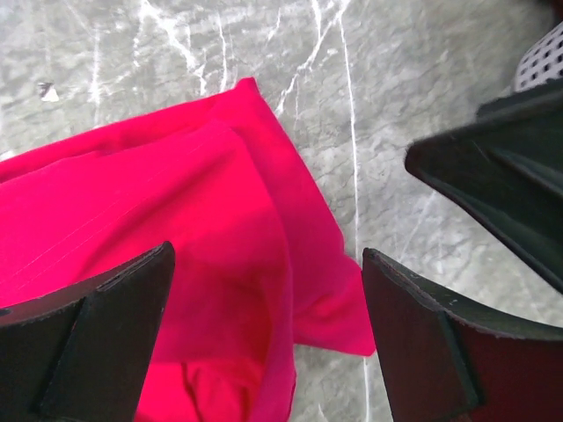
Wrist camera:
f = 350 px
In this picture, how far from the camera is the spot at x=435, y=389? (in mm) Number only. 78
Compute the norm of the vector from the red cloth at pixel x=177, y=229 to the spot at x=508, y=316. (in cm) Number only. 14.5
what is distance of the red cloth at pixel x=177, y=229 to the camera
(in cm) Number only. 17.6
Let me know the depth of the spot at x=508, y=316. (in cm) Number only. 7.7
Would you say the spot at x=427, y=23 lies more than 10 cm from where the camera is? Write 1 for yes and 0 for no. 1
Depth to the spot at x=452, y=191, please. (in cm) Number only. 13.2
